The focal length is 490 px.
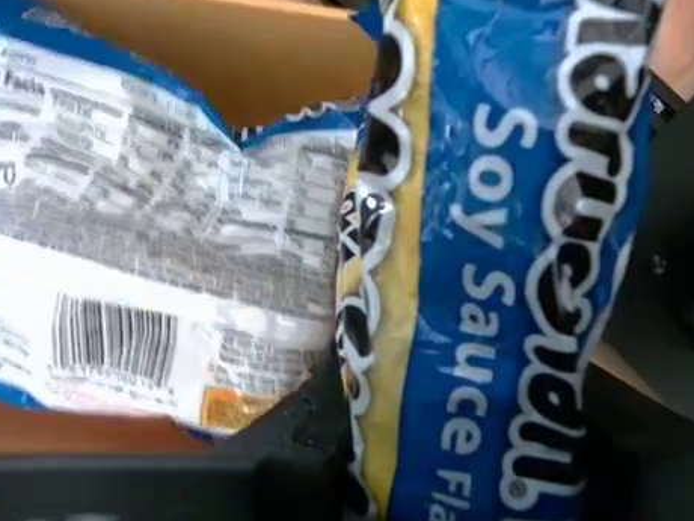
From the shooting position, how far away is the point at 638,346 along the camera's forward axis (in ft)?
0.609

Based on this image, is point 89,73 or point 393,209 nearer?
point 393,209

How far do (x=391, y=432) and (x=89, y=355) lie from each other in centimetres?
9.9

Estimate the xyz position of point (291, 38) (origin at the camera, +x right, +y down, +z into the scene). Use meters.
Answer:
(-0.016, -0.066, 0.147)

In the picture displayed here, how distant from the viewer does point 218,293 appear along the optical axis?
0.125m

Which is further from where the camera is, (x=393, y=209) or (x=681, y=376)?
(x=681, y=376)

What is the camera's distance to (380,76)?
0.061m

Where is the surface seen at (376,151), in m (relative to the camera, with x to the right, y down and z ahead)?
(0.004, -0.014, 0.061)

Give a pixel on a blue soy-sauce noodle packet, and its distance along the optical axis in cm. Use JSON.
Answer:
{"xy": [518, 251], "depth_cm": 5.6}

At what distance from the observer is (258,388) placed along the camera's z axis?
0.128 metres

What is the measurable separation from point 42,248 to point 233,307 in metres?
0.050

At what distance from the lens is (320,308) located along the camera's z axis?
0.126 meters

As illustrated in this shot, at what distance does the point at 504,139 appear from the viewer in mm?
55

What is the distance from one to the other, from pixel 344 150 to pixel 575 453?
9.0cm

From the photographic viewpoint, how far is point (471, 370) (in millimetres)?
59

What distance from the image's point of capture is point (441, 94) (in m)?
0.057

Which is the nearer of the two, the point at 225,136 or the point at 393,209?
the point at 393,209
